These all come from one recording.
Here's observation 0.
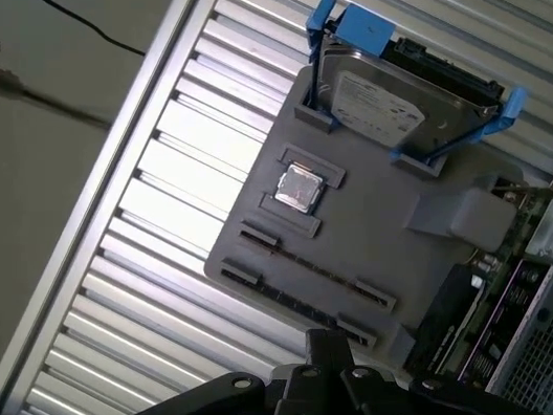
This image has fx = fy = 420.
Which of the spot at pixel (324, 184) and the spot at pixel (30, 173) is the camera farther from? the spot at pixel (30, 173)
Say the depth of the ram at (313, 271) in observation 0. 357 mm
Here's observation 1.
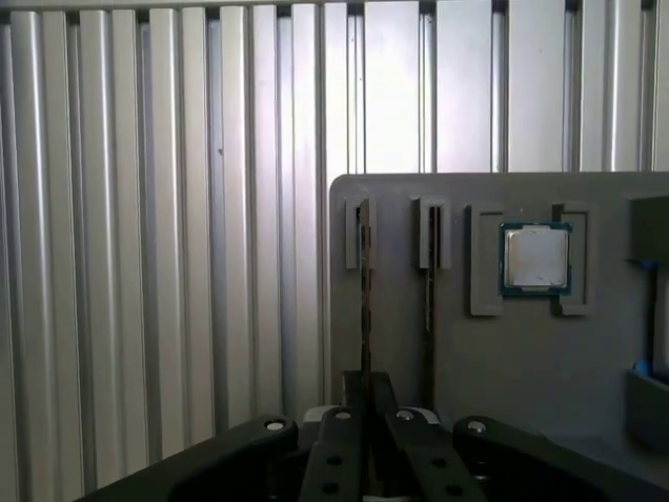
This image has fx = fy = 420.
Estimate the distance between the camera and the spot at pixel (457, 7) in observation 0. 358 mm
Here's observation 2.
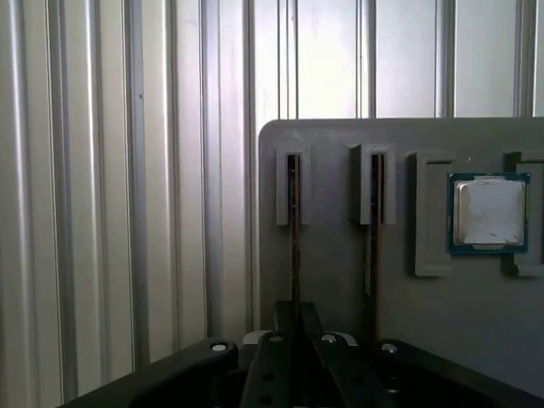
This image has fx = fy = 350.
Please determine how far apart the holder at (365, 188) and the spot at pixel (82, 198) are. 143 mm
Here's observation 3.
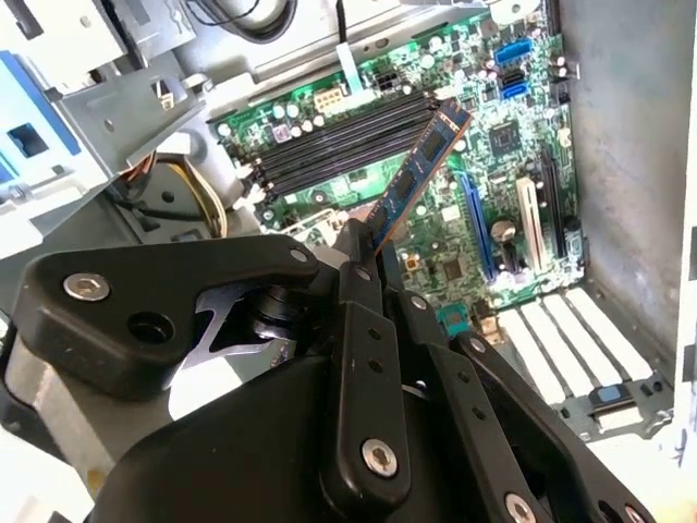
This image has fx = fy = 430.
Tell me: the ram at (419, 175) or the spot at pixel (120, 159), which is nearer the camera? the ram at (419, 175)
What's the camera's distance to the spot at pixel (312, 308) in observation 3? 109 mm
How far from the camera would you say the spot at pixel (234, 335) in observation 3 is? 105 mm
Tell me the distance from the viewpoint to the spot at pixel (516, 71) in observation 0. 354 mm
